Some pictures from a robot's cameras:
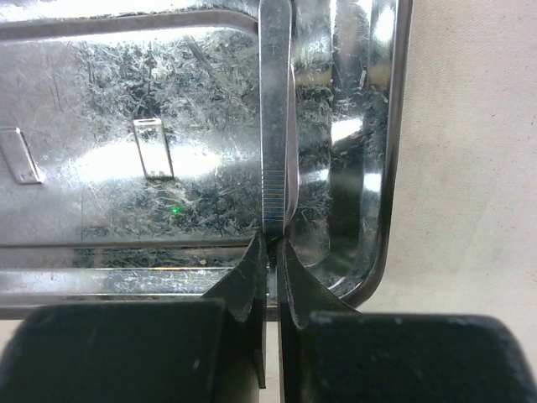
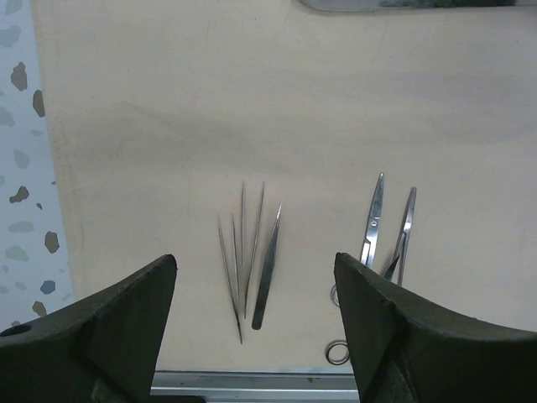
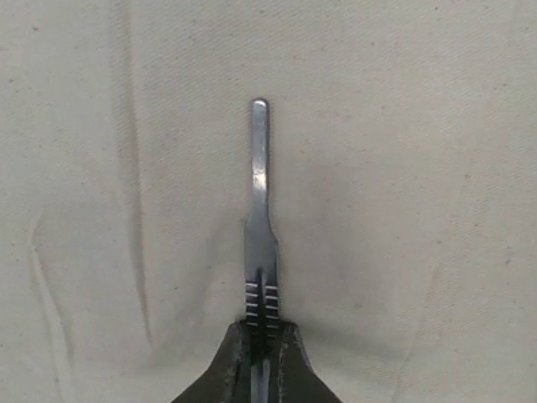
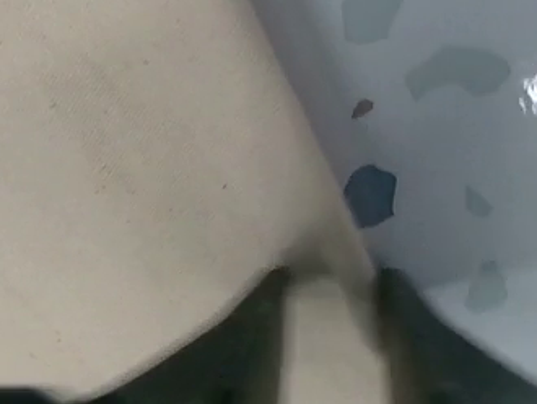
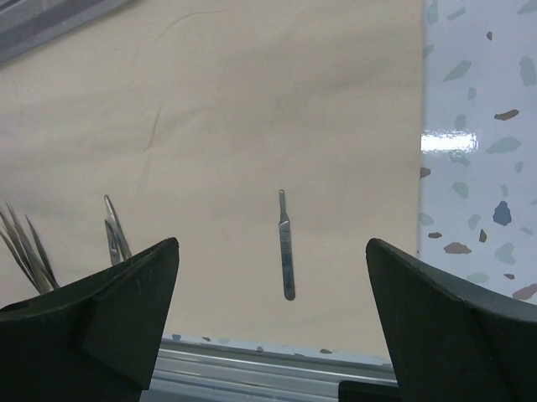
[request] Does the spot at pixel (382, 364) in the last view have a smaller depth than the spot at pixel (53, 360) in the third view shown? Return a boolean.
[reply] false
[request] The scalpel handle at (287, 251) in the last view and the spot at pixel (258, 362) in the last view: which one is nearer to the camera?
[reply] the scalpel handle at (287, 251) in the last view
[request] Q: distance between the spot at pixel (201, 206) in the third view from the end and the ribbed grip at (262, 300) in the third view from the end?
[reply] 30 millimetres
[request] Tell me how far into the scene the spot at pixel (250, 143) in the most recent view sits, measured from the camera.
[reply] 276 millimetres
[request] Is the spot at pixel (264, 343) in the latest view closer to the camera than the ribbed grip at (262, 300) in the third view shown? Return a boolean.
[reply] false
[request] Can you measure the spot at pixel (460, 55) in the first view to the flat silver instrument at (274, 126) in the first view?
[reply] 68 millimetres
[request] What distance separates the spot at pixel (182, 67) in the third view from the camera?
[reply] 125 millimetres
